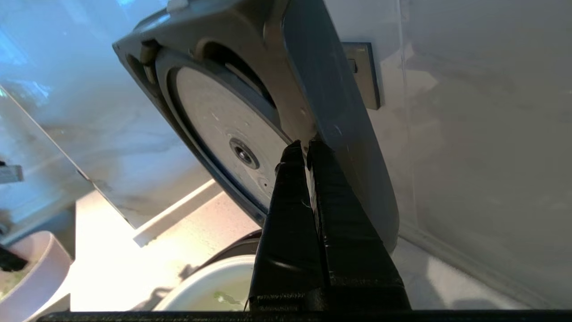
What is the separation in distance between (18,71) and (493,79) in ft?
2.515

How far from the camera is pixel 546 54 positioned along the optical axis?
22.7 centimetres

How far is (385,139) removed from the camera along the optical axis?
0.430 metres

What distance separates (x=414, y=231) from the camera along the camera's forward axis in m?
0.488

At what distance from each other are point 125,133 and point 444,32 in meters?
0.685

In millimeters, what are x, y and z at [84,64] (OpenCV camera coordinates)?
(-422, -201, 607)

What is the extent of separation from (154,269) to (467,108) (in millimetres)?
683

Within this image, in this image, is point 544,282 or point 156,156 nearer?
point 544,282

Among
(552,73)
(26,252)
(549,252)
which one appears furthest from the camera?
(26,252)

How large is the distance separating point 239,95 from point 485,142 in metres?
0.273

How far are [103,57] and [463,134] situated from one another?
687 millimetres

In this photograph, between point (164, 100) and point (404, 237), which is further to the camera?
point (404, 237)

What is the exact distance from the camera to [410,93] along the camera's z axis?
34.9cm

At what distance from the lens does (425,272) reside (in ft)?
1.444

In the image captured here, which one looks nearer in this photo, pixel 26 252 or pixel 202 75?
pixel 202 75

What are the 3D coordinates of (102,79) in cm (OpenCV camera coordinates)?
(-40.1, -17.7, 63.3)

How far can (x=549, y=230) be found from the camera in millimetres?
304

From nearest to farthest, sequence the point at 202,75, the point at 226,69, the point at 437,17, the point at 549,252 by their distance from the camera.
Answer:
the point at 226,69
the point at 202,75
the point at 437,17
the point at 549,252

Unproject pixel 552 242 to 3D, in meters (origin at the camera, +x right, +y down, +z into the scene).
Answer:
(0.286, 0.088, 0.308)

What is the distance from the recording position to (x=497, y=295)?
15.01 inches

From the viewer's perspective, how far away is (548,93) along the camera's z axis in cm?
23.9

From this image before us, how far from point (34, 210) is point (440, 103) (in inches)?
53.85

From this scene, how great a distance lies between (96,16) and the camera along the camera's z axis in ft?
1.934
